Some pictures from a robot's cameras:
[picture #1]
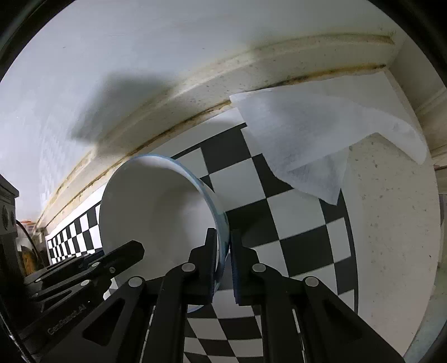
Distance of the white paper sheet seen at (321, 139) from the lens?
Depth: 12.4 cm.
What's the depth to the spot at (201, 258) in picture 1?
Depth: 7.7 cm.
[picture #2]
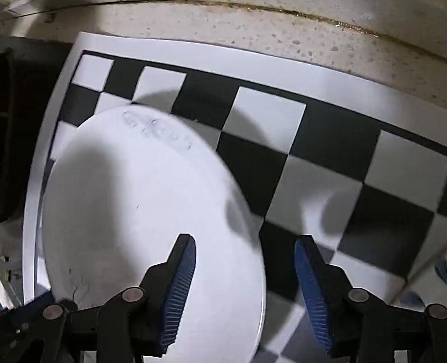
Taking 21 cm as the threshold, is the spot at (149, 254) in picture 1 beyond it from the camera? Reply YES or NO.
NO.
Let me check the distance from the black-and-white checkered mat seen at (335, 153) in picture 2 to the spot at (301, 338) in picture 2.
About 10.9 cm apart.
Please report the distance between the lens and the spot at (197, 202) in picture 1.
Estimated at 13.6 cm.
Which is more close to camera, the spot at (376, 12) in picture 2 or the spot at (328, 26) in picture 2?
The spot at (376, 12) in picture 2.
